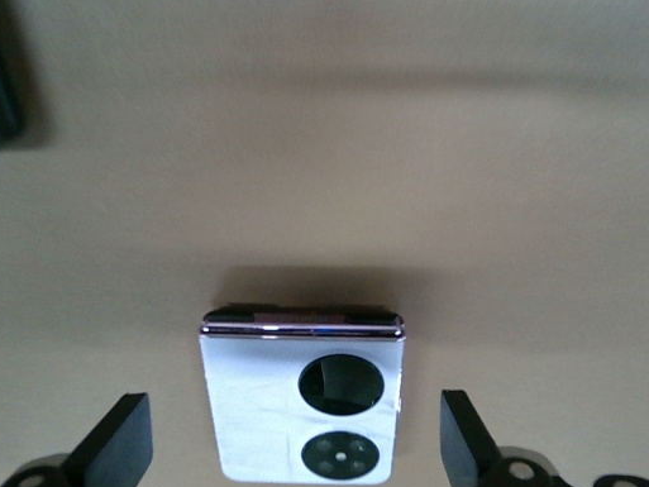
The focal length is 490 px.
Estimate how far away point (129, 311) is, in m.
0.185
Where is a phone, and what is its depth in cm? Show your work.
Location: (304, 380)
Endpoints: (208, 392), (399, 396)
Span in the image = √((399 - 208)² + (396 - 392)²) = 191 px
True span ≈ 7.3 cm
Distance = focal length · true span / span in the image = 490 · 7.3 / 191 = 18.7 cm
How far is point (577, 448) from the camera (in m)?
0.216
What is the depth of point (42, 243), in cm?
17.1
